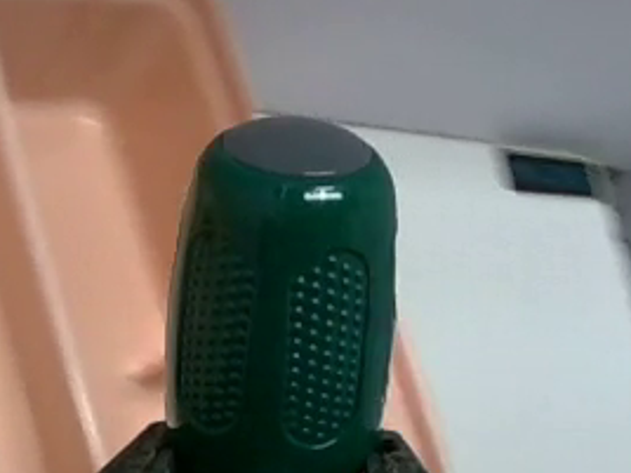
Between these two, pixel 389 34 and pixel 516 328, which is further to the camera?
pixel 516 328

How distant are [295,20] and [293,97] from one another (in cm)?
8.4

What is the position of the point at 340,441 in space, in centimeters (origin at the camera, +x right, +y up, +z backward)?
(0.3, -2.7, -12.1)

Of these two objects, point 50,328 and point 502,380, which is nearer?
point 50,328

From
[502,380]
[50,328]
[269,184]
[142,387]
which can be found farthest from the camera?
[502,380]

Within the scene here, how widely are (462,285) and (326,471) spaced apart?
0.514 meters

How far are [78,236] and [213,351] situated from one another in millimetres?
369

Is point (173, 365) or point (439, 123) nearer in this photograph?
point (173, 365)

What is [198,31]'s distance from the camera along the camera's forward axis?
1.416 ft

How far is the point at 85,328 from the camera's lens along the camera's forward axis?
0.455m

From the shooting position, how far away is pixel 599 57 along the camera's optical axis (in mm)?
595

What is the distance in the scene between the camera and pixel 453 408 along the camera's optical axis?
1.905 ft

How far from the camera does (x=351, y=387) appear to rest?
0.392ft

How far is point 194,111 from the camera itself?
0.438 metres

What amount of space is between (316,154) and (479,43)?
455mm

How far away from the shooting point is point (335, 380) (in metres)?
0.118

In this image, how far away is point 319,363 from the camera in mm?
117

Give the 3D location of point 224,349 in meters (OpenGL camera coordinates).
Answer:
(-0.012, -0.015, -0.118)

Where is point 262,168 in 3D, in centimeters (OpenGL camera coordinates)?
(-0.6, 0.8, -11.2)

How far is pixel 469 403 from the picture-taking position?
591 millimetres

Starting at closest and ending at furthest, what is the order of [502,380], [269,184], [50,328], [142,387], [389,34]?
[269,184]
[50,328]
[142,387]
[389,34]
[502,380]

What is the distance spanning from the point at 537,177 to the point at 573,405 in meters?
0.180

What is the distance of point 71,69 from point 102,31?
0.031m
